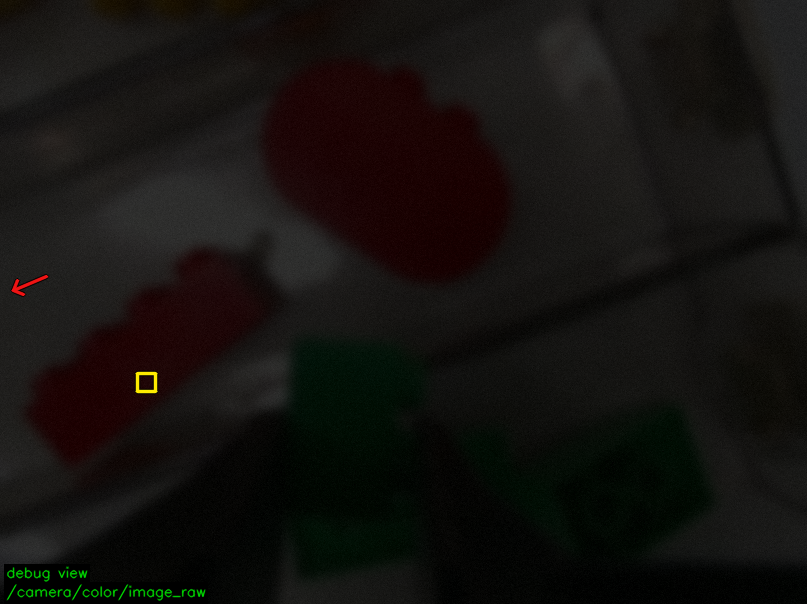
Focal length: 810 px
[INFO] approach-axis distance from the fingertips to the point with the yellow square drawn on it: 36 mm
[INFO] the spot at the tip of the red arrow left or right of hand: left
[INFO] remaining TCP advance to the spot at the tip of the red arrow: 75 mm
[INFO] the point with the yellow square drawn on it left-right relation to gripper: left
